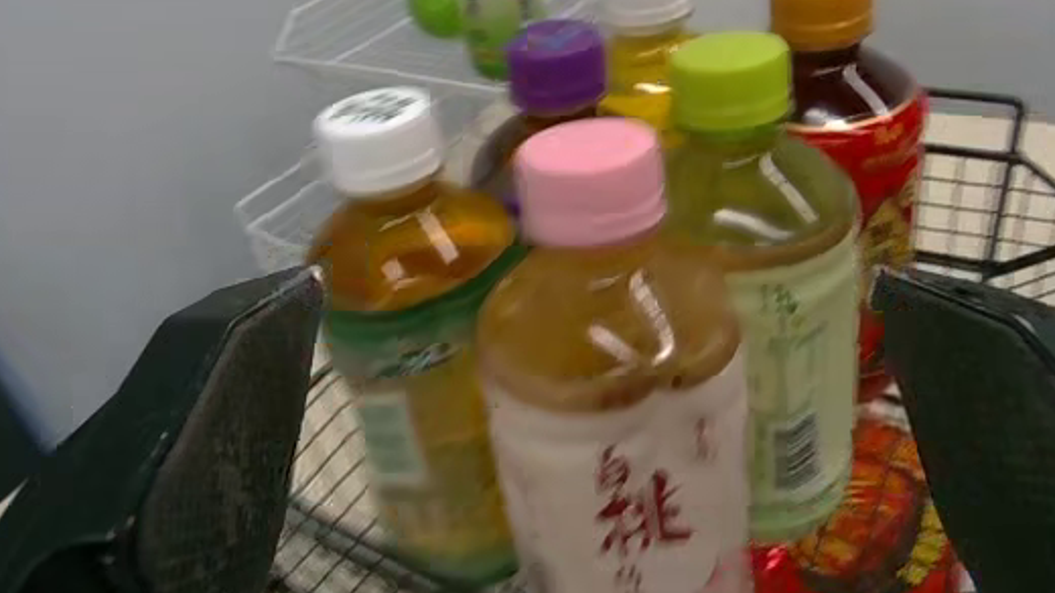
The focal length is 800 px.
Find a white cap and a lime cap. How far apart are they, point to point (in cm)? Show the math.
White cap: at (380, 137), depth ≈ 19.4 cm
Lime cap: at (733, 86), depth ≈ 19.3 cm
Difference in the image plane ≈ 8.6 cm
Depth difference = 19.4 - 19.3 = 0.1 cm
Distance = √(difference in the image plane² + depth difference²) = √(8.6² + 0.1²) = 8.6 cm
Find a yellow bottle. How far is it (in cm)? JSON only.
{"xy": [416, 248], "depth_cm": 20.4}
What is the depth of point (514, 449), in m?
0.191
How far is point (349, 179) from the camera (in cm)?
20.0
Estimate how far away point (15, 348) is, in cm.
68.8
